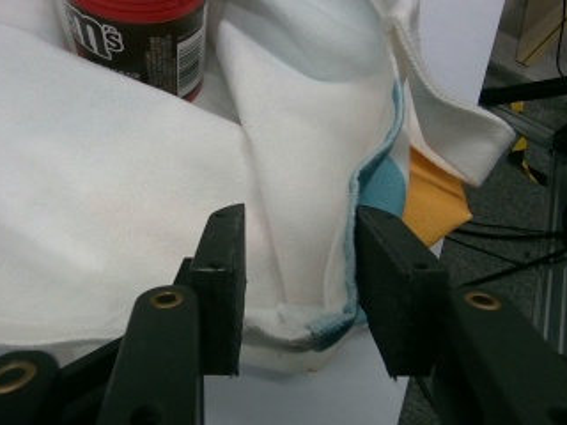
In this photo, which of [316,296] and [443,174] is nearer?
[316,296]

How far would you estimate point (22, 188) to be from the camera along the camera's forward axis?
0.434 ft

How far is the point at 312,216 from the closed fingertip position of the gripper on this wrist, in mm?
19

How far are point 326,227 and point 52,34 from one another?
0.528ft

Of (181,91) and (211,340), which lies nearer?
(211,340)

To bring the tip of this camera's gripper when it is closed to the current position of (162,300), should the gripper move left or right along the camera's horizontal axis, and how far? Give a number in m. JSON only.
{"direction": "left", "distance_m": 0.026}

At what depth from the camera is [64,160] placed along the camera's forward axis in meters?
0.135

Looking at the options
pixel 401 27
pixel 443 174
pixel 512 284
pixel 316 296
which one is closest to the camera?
pixel 316 296

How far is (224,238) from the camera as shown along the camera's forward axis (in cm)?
8.6

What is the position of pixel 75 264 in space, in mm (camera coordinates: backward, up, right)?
(-124, -17, -69)

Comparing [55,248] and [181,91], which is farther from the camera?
[181,91]

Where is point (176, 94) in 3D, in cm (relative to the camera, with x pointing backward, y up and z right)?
(-19.5, 6.1, -5.5)

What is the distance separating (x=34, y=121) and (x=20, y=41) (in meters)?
0.037

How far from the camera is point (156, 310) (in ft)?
0.215

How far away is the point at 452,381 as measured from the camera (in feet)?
0.218

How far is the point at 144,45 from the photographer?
162mm

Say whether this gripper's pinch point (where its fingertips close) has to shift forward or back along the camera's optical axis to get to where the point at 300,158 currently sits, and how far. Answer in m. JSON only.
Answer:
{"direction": "forward", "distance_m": 0.035}

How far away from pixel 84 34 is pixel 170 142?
0.069 metres

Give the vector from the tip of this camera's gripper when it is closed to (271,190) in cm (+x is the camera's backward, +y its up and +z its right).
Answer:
(-2.4, 1.4, -0.8)

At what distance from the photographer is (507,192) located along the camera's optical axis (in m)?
1.086

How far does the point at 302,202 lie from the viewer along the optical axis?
133mm

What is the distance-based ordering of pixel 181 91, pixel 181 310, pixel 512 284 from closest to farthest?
pixel 181 310 → pixel 181 91 → pixel 512 284

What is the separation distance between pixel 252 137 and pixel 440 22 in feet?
0.783

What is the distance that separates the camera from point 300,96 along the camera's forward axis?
175mm

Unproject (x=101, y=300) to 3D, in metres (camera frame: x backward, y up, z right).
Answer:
(-0.120, -0.028, -0.058)

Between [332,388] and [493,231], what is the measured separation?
1001mm

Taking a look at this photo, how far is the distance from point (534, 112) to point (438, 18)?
1.184m
